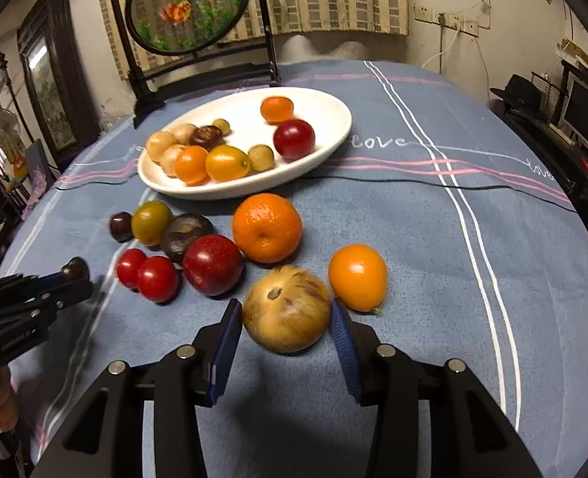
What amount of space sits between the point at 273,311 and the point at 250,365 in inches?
1.91

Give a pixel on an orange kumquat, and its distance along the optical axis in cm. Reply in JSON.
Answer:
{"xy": [357, 276], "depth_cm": 12.4}

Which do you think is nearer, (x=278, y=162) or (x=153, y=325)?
(x=153, y=325)

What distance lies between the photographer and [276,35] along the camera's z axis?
0.816 metres

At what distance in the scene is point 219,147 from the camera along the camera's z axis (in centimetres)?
20.6

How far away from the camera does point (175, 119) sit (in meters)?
0.394

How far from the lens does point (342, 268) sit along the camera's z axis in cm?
12.8

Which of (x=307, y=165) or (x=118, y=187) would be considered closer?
(x=307, y=165)

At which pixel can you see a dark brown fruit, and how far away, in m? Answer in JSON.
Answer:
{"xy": [185, 231], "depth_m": 0.172}

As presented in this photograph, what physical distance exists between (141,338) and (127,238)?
0.363 ft

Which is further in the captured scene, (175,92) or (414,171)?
(175,92)

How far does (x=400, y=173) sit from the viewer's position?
21.0 cm

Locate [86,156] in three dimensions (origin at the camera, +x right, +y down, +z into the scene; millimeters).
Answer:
(-461, -187, 378)

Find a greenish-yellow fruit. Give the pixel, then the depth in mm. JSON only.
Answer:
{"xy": [151, 222], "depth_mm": 175}

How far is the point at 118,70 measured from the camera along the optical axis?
2.762 ft

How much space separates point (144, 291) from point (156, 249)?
0.191 ft

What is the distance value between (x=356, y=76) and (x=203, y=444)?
1.897 feet

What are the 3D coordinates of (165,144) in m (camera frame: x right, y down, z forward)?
(-0.151, -0.112, 0.246)

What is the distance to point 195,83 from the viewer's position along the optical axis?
45.6 centimetres

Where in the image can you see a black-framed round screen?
(186, 17)

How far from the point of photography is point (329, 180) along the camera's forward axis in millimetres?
217

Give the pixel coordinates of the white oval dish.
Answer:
(330, 134)

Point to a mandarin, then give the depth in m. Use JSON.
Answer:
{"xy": [267, 228], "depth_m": 0.145}
